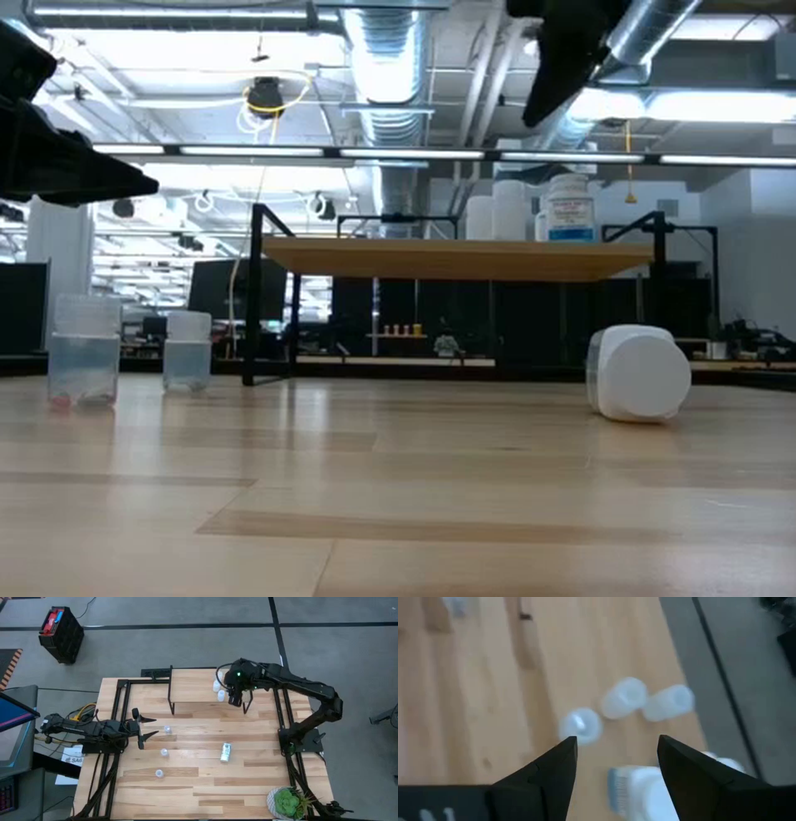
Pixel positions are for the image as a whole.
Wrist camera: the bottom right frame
you're the gripper. is the bottles at (624, 699) less than 19 centimetres from your fingertips? Yes.
